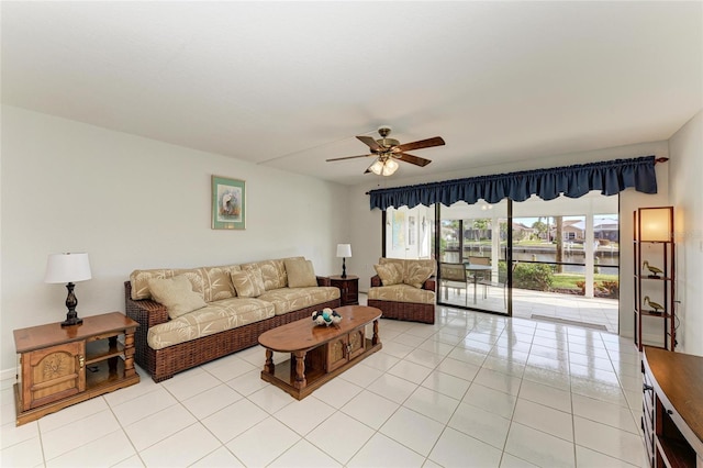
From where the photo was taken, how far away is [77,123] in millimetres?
2904

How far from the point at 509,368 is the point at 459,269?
97.7 inches

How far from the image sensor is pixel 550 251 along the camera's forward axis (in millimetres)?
6141

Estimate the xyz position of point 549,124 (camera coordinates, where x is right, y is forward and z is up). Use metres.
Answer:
(2.07, 2.95, 1.14)

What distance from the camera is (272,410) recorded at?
2.13 m

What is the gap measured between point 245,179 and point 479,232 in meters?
4.06

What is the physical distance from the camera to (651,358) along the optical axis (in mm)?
1567

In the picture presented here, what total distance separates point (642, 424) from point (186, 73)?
12.6 ft

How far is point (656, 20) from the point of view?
1.50 m

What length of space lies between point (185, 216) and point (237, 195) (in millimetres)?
831

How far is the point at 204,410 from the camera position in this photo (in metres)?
2.12

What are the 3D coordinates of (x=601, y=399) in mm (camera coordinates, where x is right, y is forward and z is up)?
(1995, 2254, -1320)

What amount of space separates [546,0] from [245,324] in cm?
355

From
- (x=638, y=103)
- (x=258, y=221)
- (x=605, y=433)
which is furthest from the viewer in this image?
(x=258, y=221)

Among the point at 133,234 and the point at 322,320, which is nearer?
the point at 322,320

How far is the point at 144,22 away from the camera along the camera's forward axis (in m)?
1.54

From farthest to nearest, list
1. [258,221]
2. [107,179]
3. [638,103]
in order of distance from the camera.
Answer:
[258,221], [107,179], [638,103]

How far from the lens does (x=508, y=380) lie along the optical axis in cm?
255

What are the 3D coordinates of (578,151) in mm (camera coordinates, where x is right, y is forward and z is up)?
(3112, 3873, 1138)

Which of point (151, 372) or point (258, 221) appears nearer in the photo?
point (151, 372)

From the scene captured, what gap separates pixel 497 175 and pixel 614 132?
57.0 inches

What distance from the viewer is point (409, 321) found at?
428cm

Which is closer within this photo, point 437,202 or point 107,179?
point 107,179
